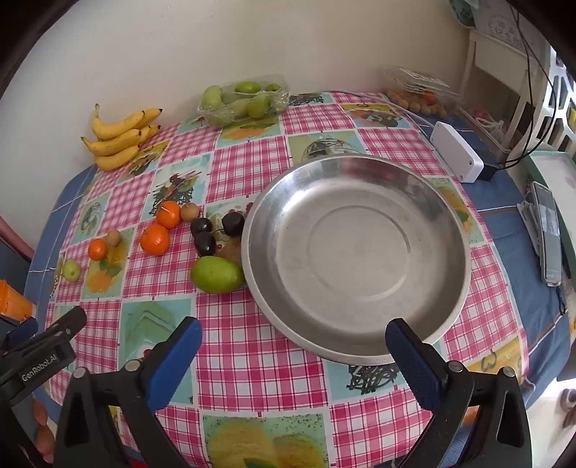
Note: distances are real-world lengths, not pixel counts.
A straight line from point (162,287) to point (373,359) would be 235 mm long.
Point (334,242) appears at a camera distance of 234 mm.
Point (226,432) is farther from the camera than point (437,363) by 86 mm.
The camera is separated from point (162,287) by 230 mm.
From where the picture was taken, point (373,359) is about 146 mm away.
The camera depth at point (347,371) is 172 mm.
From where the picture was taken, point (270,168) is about 301 mm away.
